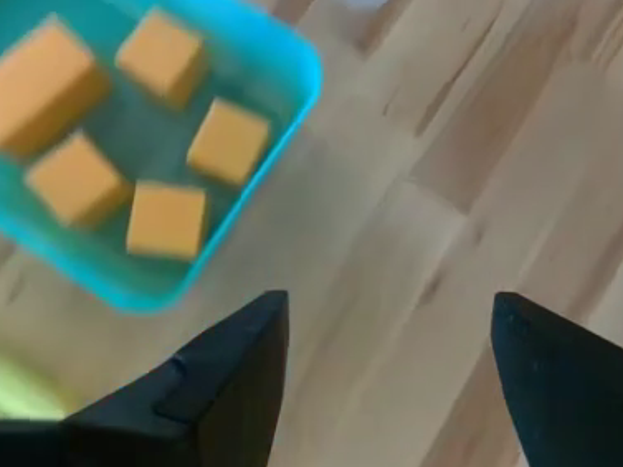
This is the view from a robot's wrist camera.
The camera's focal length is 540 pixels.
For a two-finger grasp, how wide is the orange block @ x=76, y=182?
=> 1.4 inches.
